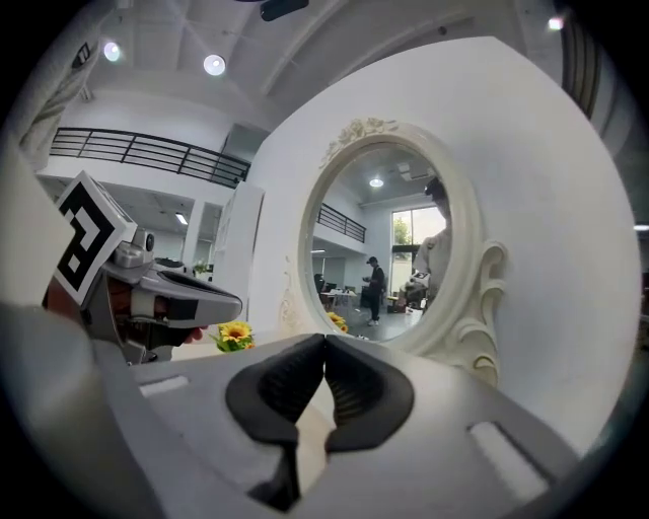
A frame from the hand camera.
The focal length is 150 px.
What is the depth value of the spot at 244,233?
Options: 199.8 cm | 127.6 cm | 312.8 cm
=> 127.6 cm
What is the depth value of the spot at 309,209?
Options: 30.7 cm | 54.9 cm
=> 54.9 cm
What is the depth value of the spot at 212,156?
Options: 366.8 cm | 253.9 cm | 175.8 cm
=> 253.9 cm
